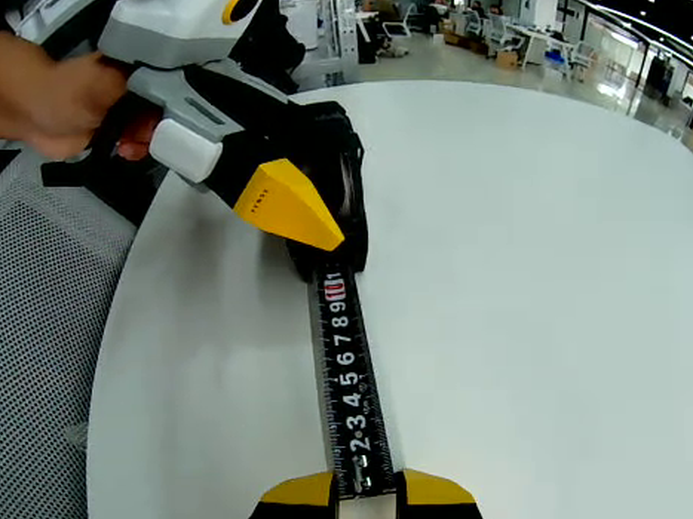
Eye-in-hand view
Please compare the blade at pixel (x=345, y=402) and the case at pixel (x=327, y=184) and say which is nearer to the camera. Tell me briefly.

The blade is the nearer one.

How long would a straight line from point (x=607, y=312) to the blade at pixel (x=345, y=402) be, in cm? Tell me briefly.

It comes to 16.9 cm.

what depth is point (x=509, y=248) at
[cm] Tell me briefly.

I'd say 18.2 cm.

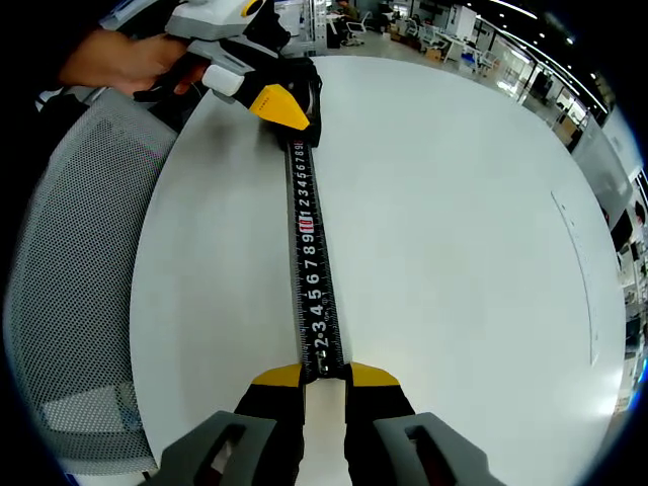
How long would a straight line from the blade at pixel (x=308, y=253) to point (x=232, y=133) be, in cm? Tell me briefly.

It comes to 18.7 cm.

what depth is the blade at pixel (x=308, y=253) at
[cm] Tell me briefly.

I'd say 13.5 cm.

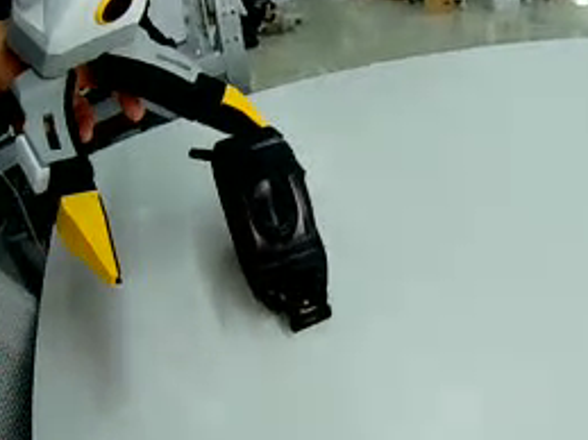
How long would a straight line from point (x=262, y=418) to point (x=91, y=366) be, in cm? Tell me briefly.

It comes to 11.9 cm.

what depth is point (x=91, y=366) at
[cm] Tell me briefly.

I'd say 26.2 cm.

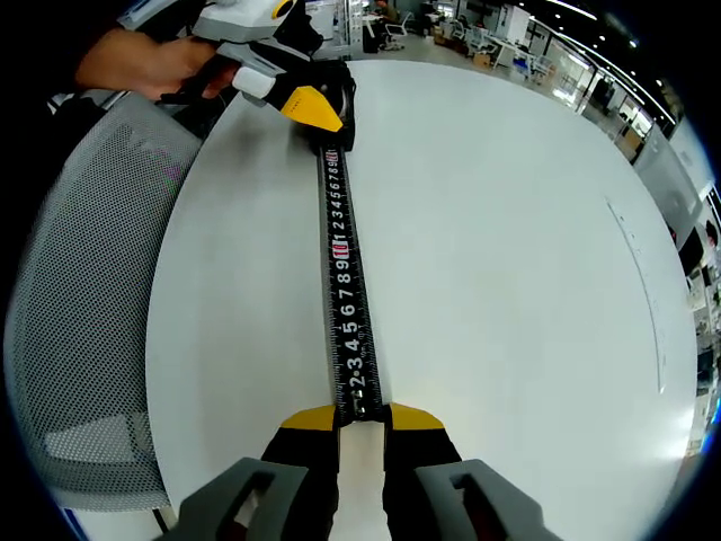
How long would a straight line from the blade at pixel (x=341, y=282) to point (x=328, y=163) be, in cm? Tell me briefly.

It comes to 11.0 cm.

what depth is the blade at pixel (x=341, y=282) at
[cm] Tell me briefly.

I'd say 13.6 cm.

